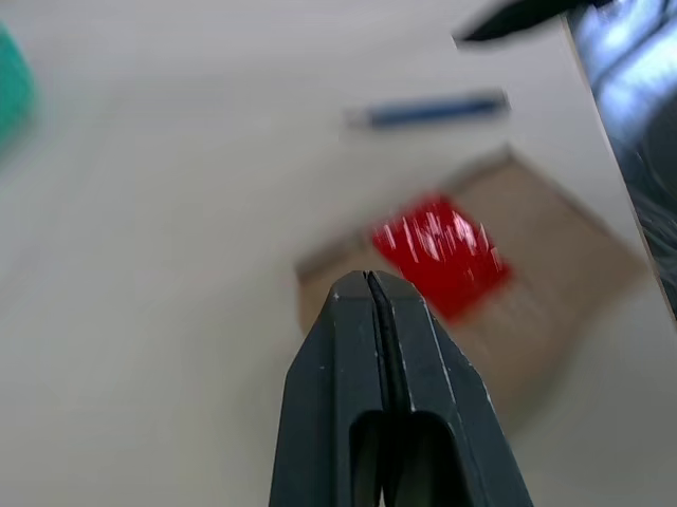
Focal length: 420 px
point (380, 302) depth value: 0.075 m
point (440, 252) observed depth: 0.183 m
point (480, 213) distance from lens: 0.202 m
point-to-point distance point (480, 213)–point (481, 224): 0.007 m
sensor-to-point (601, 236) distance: 0.201 m
